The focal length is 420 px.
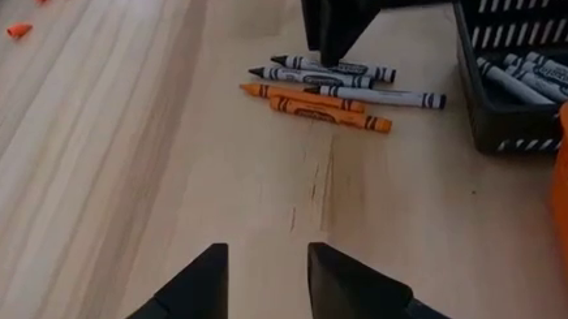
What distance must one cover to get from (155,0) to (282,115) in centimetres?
21.1

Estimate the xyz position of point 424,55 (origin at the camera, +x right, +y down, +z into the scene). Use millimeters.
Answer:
(99, -74, 321)

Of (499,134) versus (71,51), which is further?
(71,51)

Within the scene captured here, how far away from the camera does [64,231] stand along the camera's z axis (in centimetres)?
26.2

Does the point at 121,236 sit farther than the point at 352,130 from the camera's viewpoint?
No

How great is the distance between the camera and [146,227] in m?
0.258

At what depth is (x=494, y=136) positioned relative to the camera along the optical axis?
23.9 centimetres

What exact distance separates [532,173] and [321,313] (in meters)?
0.207

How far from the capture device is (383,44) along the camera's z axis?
0.334 m

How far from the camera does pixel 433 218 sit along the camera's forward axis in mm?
242

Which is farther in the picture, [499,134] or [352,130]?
[352,130]

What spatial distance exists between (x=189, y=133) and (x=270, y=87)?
0.219ft

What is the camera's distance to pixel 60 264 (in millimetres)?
247

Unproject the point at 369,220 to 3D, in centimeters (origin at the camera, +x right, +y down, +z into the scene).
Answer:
(4.8, 3.5, 24.5)

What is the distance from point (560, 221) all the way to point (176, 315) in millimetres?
223

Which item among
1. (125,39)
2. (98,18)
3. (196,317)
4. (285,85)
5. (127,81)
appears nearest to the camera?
(196,317)

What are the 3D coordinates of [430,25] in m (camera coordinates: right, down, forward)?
(0.109, -0.100, 0.340)

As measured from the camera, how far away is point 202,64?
1.139ft

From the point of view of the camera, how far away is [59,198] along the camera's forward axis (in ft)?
0.919

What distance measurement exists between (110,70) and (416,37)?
0.821 feet

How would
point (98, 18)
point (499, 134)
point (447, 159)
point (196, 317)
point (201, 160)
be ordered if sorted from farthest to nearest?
point (98, 18)
point (201, 160)
point (447, 159)
point (499, 134)
point (196, 317)

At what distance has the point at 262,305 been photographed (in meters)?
0.220

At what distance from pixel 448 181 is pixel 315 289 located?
0.593ft
